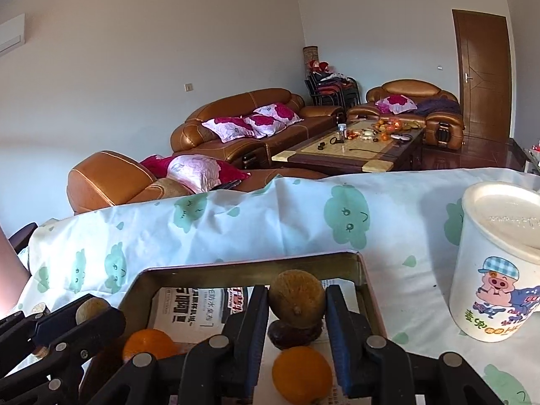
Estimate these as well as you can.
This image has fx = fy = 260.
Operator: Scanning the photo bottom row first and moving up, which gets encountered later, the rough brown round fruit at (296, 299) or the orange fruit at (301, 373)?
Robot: The rough brown round fruit.
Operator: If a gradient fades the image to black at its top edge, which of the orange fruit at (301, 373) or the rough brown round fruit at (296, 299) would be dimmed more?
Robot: The rough brown round fruit.
